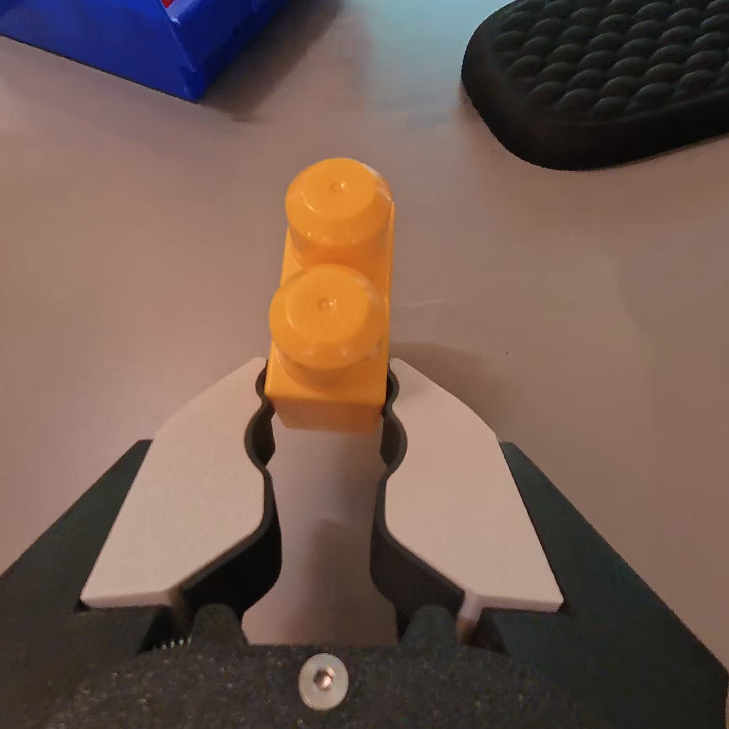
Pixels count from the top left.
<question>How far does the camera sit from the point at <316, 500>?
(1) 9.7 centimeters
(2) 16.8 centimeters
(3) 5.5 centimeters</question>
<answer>2</answer>
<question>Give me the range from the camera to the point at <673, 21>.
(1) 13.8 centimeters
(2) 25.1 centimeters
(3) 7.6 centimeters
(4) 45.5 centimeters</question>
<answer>2</answer>
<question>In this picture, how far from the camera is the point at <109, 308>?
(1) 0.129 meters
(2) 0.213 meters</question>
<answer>2</answer>
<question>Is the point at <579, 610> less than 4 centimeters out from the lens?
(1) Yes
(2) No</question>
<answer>2</answer>
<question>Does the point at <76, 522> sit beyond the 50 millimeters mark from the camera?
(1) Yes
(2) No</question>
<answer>1</answer>
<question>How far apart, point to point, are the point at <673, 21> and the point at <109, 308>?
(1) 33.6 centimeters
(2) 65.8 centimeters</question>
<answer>1</answer>
